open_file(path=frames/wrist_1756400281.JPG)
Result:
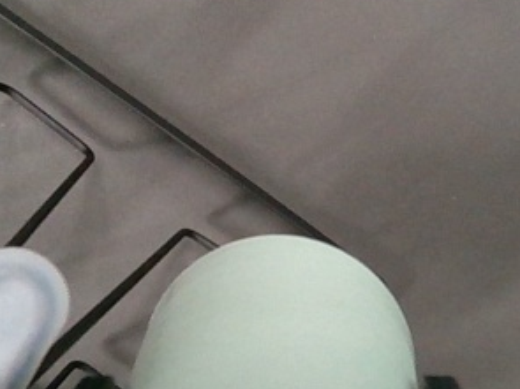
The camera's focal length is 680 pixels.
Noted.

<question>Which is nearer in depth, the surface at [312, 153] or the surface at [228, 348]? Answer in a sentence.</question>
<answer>The nearer to the camera, of the surface at [312, 153] and the surface at [228, 348], is the surface at [228, 348].</answer>
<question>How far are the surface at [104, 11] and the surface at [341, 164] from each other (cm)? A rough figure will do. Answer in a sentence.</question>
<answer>Measured in 3D, the distance from the surface at [104, 11] to the surface at [341, 164] is 11 cm.</answer>
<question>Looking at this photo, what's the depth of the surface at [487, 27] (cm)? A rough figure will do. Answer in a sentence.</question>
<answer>In this image, the depth of the surface at [487, 27] is roughly 26 cm.</answer>
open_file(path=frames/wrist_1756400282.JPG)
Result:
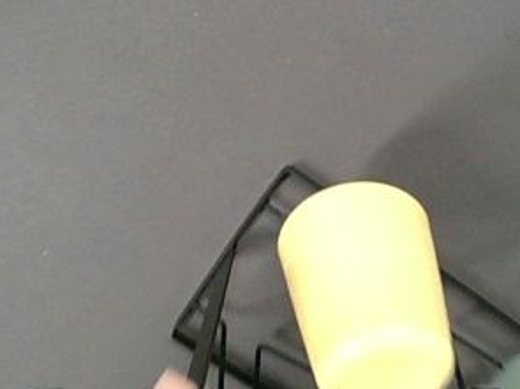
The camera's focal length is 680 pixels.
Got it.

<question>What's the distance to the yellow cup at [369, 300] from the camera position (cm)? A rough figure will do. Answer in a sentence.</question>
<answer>The camera is separated from the yellow cup at [369, 300] by 27 cm.</answer>
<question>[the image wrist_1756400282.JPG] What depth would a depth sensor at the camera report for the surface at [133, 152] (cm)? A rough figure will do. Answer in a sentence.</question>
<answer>The picture puts the surface at [133, 152] at a depth of 42 cm.</answer>
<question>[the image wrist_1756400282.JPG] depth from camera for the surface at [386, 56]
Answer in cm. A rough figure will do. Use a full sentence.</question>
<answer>The distance between the camera and the surface at [386, 56] comes out to 39 cm.</answer>
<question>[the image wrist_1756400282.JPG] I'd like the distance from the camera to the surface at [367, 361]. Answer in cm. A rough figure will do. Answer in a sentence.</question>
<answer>From where the picture was taken, the surface at [367, 361] is about 27 cm away.</answer>
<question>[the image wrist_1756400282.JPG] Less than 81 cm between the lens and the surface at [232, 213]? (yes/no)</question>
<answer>Yes</answer>
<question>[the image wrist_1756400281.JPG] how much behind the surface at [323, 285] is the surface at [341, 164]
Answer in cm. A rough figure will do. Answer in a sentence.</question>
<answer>Relative to the camera, the surface at [341, 164] is deeper than the surface at [323, 285] by 12 cm.</answer>
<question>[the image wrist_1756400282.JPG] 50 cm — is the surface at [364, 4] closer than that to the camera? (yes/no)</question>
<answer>Yes</answer>
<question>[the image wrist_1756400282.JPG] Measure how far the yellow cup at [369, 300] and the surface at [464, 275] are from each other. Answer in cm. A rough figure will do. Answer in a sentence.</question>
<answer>The distance from the yellow cup at [369, 300] to the surface at [464, 275] is 17 cm.</answer>
